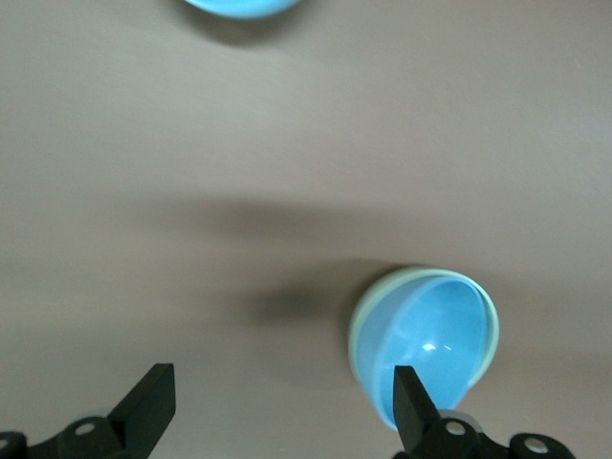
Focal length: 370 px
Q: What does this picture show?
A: It shows a blue cup or bowl tilted inside a pale green one near my dark gripper fingers, with part of another blue object at the top edge.
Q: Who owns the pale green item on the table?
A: Can't tell from the photo.
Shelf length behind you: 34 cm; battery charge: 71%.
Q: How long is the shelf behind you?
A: The shelf behind me is 34 cm long.
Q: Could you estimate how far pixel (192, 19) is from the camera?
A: From where the picture was taken, pixel (192, 19) is about 282 mm away.
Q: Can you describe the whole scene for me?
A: I'm looking at a plain greyish-beige surface with soft shadows across it. At the lower right, a blue cup-like object rests in a pale green bowl-like one, close to one of my two black gripper fingers. Another blue object is partly cut off at the top.
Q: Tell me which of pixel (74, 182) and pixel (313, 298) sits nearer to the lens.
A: Checking pixel (74, 182) against pixel (313, 298), the one with less depth is pixel (74, 182).
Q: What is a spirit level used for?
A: It is used to check whether a surface is perfectly horizontal or vertical.
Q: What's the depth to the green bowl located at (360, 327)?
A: From the lens, the green bowl located at (360, 327) is about 308 mm away.
